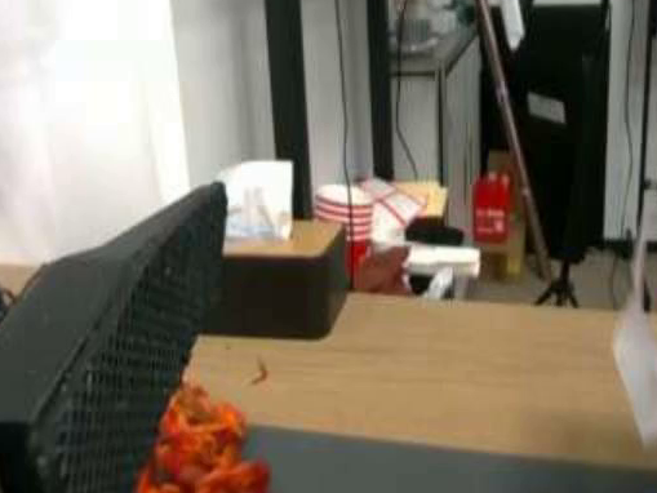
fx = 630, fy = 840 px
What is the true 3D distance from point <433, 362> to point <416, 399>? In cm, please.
6 cm
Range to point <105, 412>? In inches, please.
3 in
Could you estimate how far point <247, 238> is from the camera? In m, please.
0.77 m
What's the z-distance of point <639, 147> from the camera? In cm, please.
234 cm
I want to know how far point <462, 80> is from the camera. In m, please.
2.17 m
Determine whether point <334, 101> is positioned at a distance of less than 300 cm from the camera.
Yes
